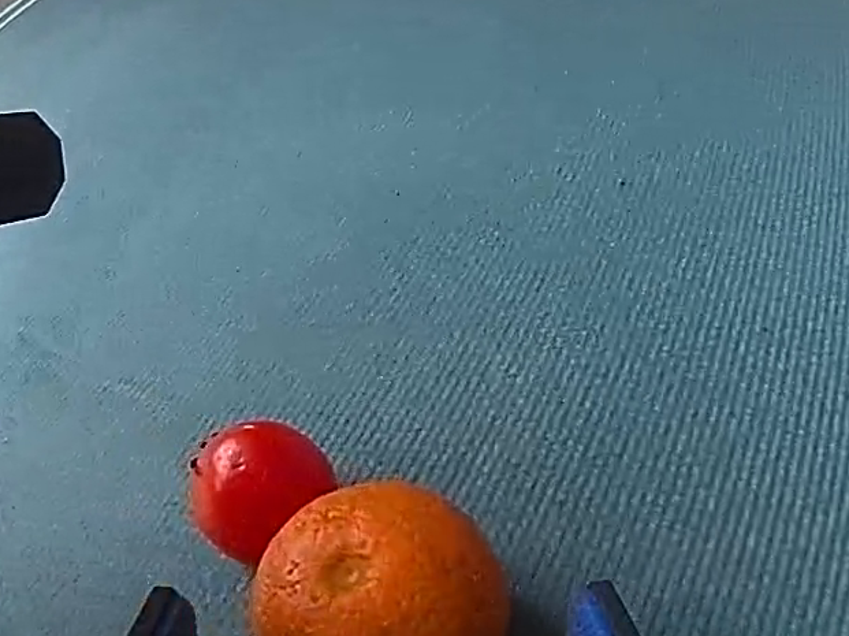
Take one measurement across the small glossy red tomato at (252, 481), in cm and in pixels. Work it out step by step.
Physical size ≈ 2.6 cm
Opposite edges: (200, 532), (302, 433)
Size in the image = √((302 − 200)² + (532 − 433)²) = 142 px
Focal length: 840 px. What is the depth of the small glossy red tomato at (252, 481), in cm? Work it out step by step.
Distance = focal length × physical size ÷ size in the image = 840 × 2.6 ÷ 142 = 15.4 cm
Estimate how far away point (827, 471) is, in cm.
14.3
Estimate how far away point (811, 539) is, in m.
0.13
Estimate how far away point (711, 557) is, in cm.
13.8
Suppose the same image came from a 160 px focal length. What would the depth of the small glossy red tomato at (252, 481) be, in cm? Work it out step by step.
Distance = focal length × physical size ÷ size in the image = 160 × 2.6 ÷ 142 = 2.9 cm
